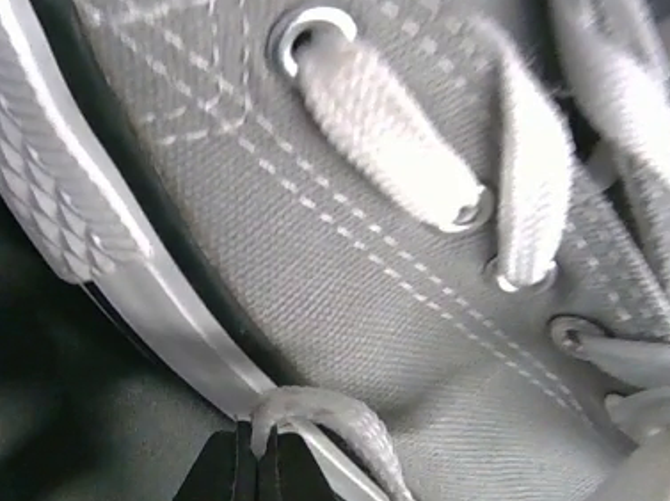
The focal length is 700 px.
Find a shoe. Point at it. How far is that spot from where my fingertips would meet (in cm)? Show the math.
Where the fingertips would meet: at (255, 468), depth: about 9.6 cm
Shoe: at (239, 43), depth: about 7.0 cm
Forward = object depth - fingertip depth = 7.0 - 9.6 = -2.6 cm
Right of the fingertips: about -0.2 cm
Down from the fingertips: about -5.1 cm
Distance = sqrt(forward^2 + right^2 + down^2) = sqrt((-2.6)^2 + (-0.2)^2 + (-5.1)^2) = 5.7 cm
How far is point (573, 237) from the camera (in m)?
0.09
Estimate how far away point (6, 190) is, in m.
0.08
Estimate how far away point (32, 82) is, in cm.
6.7
